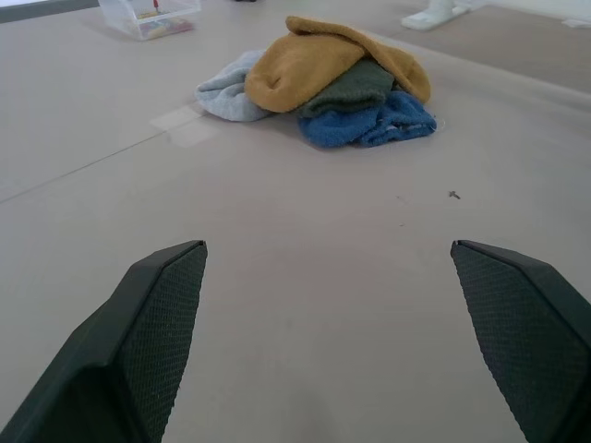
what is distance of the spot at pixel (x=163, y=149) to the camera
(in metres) 0.279 metres
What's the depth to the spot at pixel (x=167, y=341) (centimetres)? 7.3 centimetres
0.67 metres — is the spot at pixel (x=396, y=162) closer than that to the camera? Yes
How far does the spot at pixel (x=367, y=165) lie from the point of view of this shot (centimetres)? 26.9 centimetres
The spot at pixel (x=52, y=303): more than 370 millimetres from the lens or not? No
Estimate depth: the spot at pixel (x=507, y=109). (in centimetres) 33.9 centimetres
